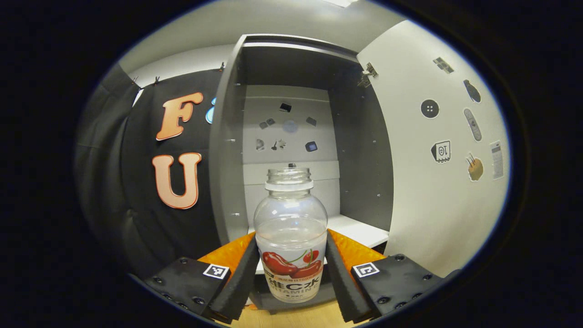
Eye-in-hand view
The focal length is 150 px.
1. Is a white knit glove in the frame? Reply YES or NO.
NO
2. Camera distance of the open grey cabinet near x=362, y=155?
40.7 cm
